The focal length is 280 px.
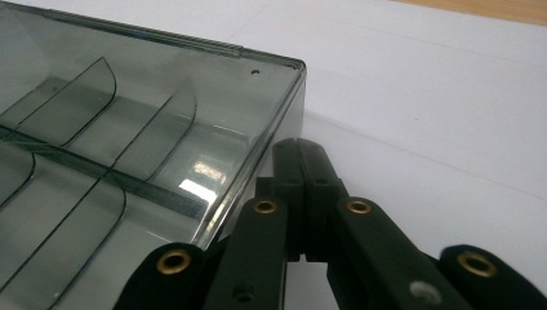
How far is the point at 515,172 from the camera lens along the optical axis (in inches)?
5.24

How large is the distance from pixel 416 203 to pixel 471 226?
0.023 meters

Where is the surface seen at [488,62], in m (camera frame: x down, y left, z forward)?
(-0.060, -0.139, 0.180)

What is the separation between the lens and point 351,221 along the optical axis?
6.5cm

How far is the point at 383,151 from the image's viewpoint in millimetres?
144

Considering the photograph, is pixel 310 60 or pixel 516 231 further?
pixel 310 60

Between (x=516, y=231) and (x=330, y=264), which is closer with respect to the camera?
(x=330, y=264)

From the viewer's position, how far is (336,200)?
2.98 inches

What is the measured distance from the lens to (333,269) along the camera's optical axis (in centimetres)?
7.3

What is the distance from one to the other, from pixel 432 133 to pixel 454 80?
4.9cm

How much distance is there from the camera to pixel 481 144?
14.3 centimetres

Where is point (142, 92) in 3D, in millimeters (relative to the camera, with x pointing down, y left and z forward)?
(-41, 86, 184)

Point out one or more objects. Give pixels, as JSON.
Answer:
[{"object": "box wall", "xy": [271, 149]}]

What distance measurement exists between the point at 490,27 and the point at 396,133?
0.133 m

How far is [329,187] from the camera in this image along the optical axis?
0.249ft

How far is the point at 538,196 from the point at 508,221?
0.071 feet

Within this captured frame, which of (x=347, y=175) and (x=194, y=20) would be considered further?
(x=194, y=20)

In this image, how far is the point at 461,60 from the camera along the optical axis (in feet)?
0.601
